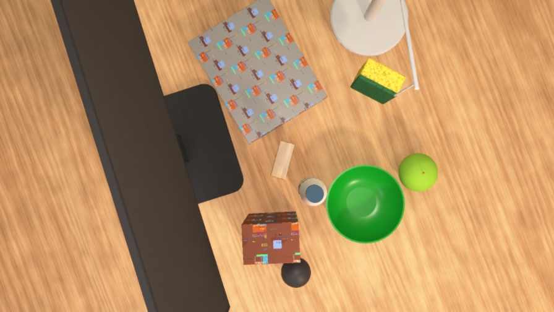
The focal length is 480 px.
Q1. depth of the bowl at x=365, y=203
Measure in metres. Tell me briefly.
A1. Somewhere near 0.931 meters.

Q2. Who's farther from the camera here, the ball at x=296, y=273 or the monitor at x=152, y=153? Answer in a sentence.
A2. The ball, it's more distant.

Q3. Find the difference in distance from the camera, the surface at x=383, y=201 versus the surface at x=176, y=176. Measure in metres. Tell me briefly.
A3. Around 0.188 meters, I think.

Q4. how far is it the surface at x=154, y=54 to the bowl at x=365, y=203
Measure in metres. Answer in a sentence.
A4. My estimate is 0.505 meters.

